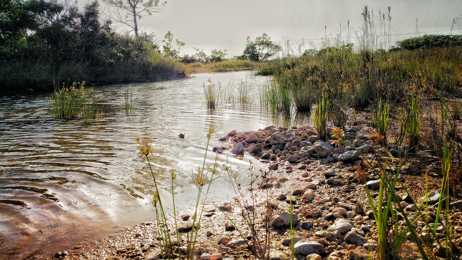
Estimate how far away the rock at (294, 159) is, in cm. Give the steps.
Edge pixels: (287, 158), (301, 158)
Actual size ≈ 19.1 cm
Apparent size = 301 − 287 = 14 px
Focal length ≈ 270 px
Distance from the camera = focal length × actual size / apparent size = 270 × 19.1 / 14 = 368.4 cm
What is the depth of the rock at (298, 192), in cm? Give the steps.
Edge pixels: (292, 191), (305, 191)
Actual size ≈ 12.6 cm
Apparent size = 305 − 292 = 13 px
Distance from the camera = focal length × actual size / apparent size = 270 × 12.6 / 13 = 261.7 cm
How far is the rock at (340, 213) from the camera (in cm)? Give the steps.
Edge pixels: (331, 212), (347, 212)
Actual size ≈ 12.2 cm
Apparent size = 347 − 331 = 16 px
Distance from the camera = focal length × actual size / apparent size = 270 × 12.2 / 16 = 205.9 cm
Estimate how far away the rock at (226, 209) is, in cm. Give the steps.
Edge pixels: (218, 208), (232, 208)
Actual size ≈ 12.1 cm
Apparent size = 232 − 218 = 14 px
Distance from the camera = focal length × actual size / apparent size = 270 × 12.1 / 14 = 233.4 cm
